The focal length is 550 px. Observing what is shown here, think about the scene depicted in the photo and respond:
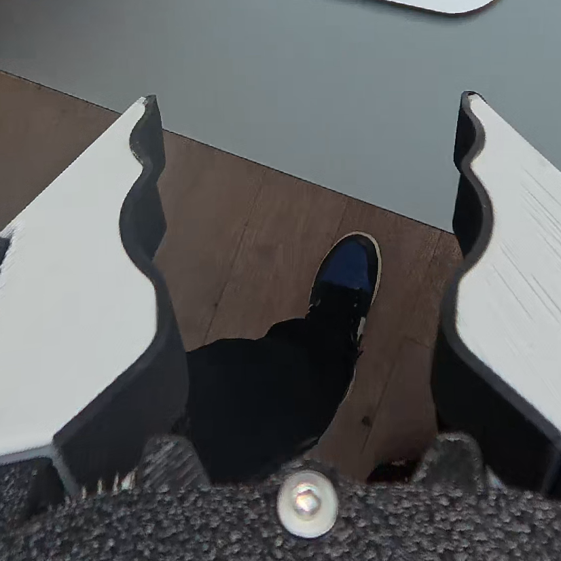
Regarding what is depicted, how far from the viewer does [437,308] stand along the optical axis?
91.1 centimetres

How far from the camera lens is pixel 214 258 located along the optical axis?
104.4 centimetres

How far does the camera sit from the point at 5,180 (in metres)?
1.203

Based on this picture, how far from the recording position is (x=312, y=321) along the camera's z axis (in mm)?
880

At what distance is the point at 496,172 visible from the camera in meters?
0.099

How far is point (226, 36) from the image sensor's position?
0.217 metres

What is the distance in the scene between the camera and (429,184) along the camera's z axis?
0.641 ft

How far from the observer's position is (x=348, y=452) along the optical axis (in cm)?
99.6

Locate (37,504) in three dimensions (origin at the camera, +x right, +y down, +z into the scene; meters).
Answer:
(-0.024, 0.021, 0.065)

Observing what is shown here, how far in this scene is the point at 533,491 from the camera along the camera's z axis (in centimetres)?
7.2
